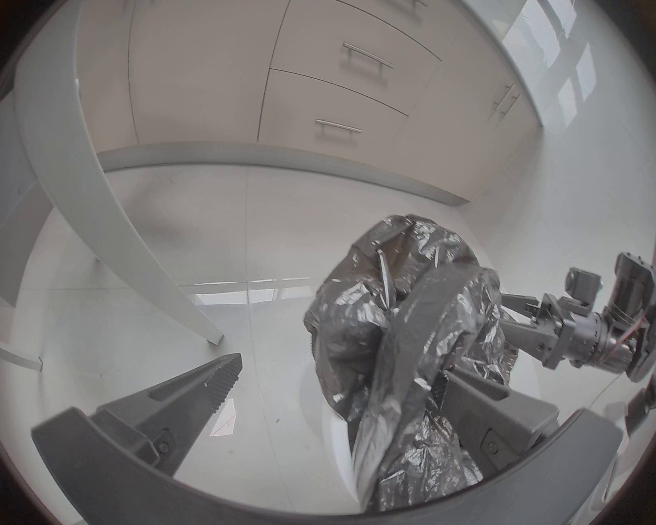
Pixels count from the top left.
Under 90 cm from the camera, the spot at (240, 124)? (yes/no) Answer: Yes.
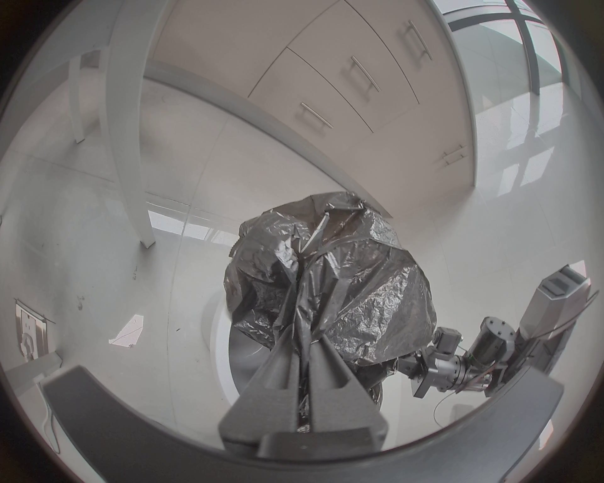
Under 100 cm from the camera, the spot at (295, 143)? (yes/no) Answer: Yes.
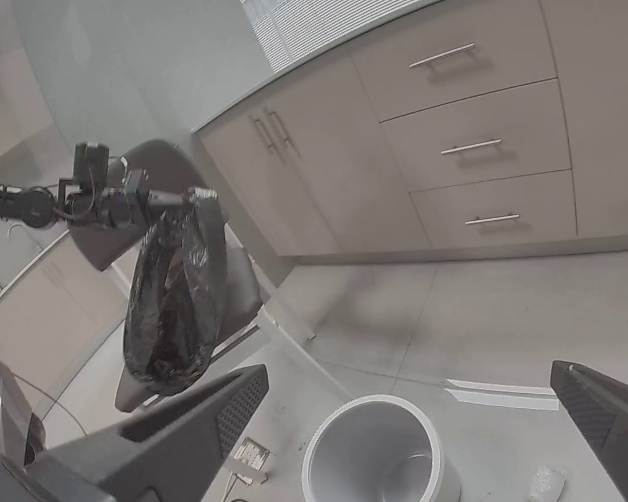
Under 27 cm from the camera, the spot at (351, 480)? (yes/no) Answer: No.
